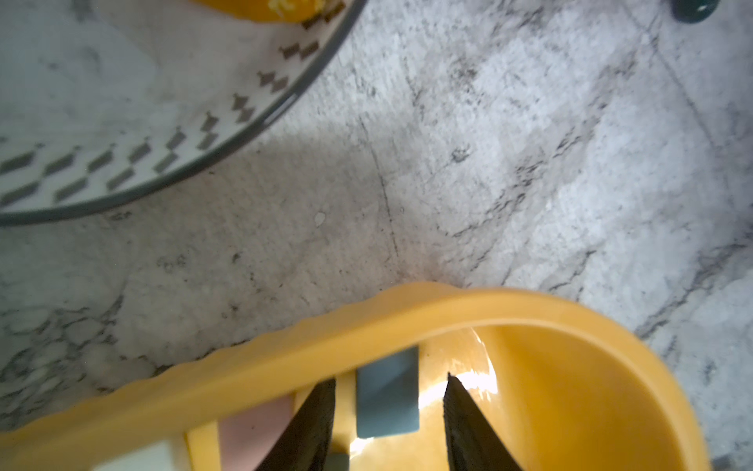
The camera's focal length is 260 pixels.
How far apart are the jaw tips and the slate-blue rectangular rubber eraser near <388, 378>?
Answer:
4 mm.
